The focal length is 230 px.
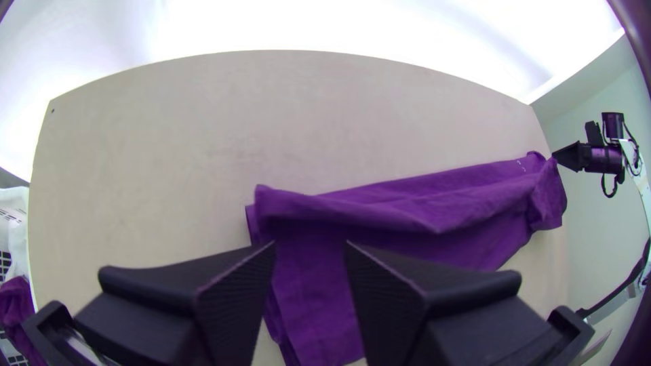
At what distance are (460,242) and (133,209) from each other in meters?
0.347

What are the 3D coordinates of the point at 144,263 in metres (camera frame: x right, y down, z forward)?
(-0.146, 0.067, 0.163)

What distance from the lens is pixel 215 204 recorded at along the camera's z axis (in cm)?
19.4

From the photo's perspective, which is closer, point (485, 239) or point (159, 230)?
point (159, 230)

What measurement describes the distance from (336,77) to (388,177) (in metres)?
0.138

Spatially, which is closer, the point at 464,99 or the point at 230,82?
the point at 230,82

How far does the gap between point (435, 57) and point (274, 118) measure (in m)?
0.400

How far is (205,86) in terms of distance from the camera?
22.1 centimetres

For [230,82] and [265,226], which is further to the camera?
[230,82]

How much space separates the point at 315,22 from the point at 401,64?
0.150 m

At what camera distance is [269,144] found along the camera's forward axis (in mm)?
221

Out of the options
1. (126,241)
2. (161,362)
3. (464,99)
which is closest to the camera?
(161,362)

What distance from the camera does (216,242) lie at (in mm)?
186

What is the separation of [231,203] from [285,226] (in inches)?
2.09

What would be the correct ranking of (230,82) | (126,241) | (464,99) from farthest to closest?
(464,99)
(230,82)
(126,241)

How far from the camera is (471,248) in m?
0.232

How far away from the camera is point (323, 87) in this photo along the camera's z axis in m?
0.256

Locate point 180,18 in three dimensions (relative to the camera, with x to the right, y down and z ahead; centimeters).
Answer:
(-17.7, -23.1, 22.1)

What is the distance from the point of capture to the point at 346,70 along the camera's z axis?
27.4 centimetres

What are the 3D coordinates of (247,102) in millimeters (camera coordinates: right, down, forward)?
(-65, -89, 227)

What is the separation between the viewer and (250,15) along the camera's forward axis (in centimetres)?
26.1

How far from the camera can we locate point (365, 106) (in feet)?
0.865

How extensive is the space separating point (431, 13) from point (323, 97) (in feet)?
0.950
